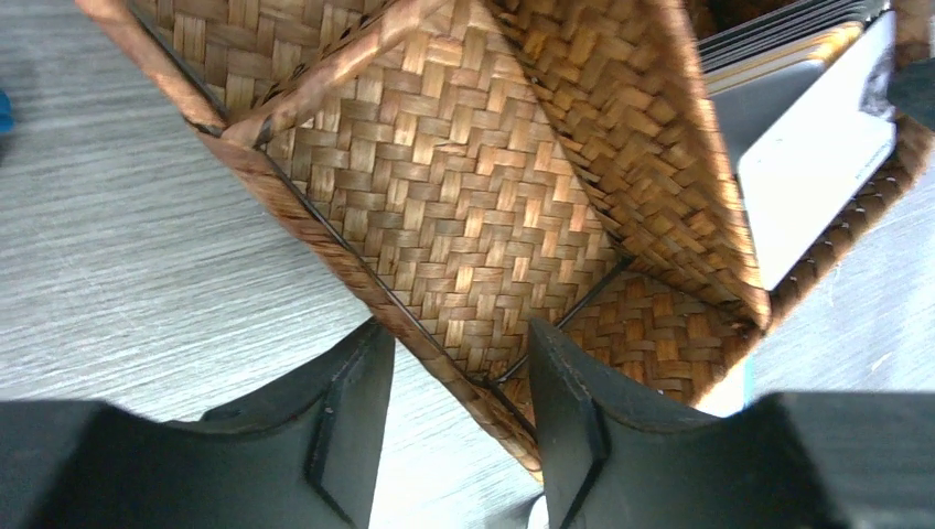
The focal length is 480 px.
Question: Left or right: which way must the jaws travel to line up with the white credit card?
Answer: Right.

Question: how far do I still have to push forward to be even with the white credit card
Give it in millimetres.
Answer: 46 mm.

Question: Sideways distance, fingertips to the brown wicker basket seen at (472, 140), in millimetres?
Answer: 5 mm to the right.

